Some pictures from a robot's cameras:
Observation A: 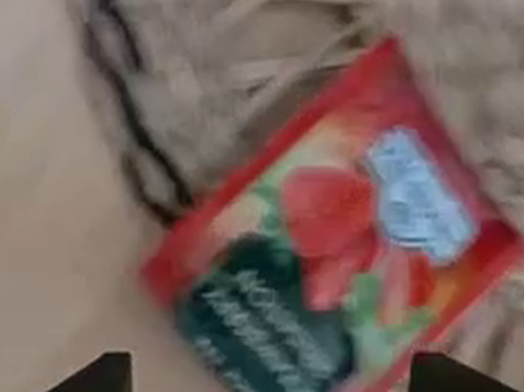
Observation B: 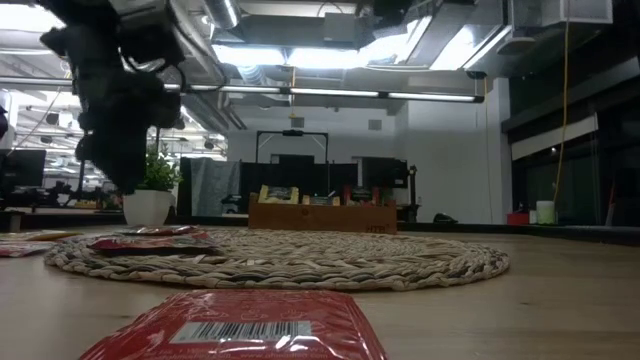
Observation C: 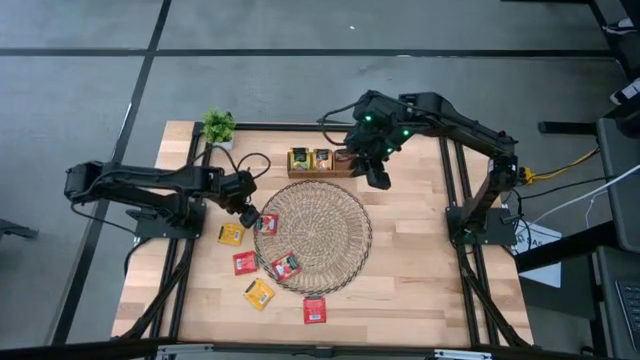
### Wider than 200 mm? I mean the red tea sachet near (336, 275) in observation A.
no

